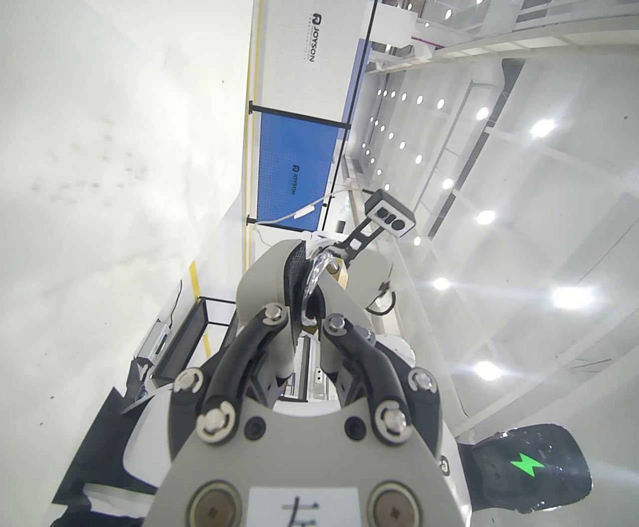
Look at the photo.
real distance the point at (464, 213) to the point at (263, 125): 25.4 ft.
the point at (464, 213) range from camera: 26.0 ft.
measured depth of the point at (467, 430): 20.8 ft.
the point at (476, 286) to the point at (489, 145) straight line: 14.6 ft.
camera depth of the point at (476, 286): 23.9 ft.
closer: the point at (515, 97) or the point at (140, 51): The point at (140, 51).
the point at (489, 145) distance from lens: 23.8 ft.
